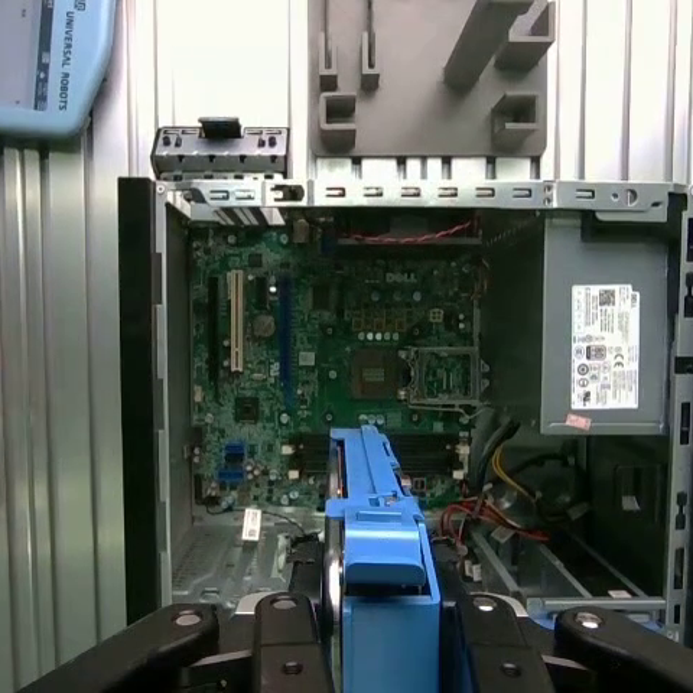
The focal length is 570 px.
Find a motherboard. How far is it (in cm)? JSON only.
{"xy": [324, 331], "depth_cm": 49.5}
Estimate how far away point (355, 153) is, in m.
0.500
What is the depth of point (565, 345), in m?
0.355
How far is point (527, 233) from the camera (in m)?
0.382
